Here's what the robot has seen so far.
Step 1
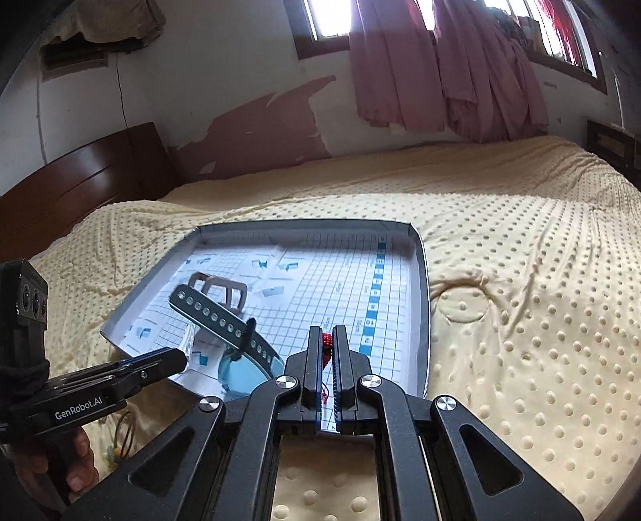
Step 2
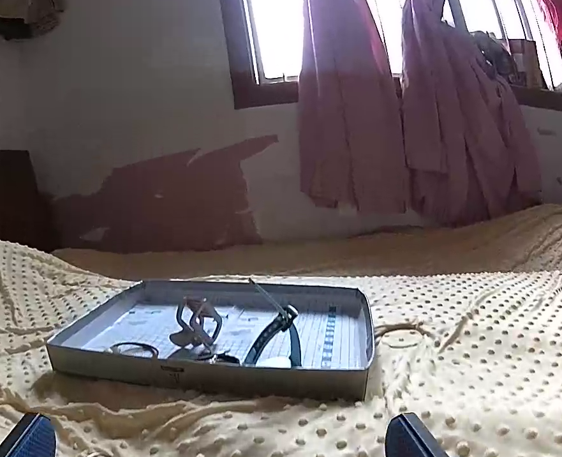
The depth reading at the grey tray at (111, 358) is 14 inches.
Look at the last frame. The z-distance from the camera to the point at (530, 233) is 39 inches.
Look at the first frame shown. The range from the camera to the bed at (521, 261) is 8 inches.
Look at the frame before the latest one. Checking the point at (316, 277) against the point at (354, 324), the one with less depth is the point at (354, 324).
